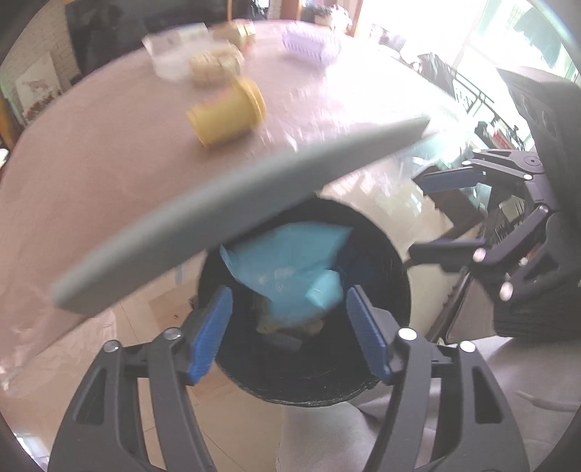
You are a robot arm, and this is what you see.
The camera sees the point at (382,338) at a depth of 73 millimetres.
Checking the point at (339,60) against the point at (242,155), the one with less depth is the point at (242,155).
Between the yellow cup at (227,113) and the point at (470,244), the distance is 155 millimetres.
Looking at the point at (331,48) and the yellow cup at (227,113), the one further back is the point at (331,48).
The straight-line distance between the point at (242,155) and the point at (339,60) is 246 millimetres.
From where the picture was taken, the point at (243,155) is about 127 millimetres away.
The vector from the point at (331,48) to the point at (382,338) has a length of 303 millimetres.
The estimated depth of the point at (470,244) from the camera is 96 millimetres.
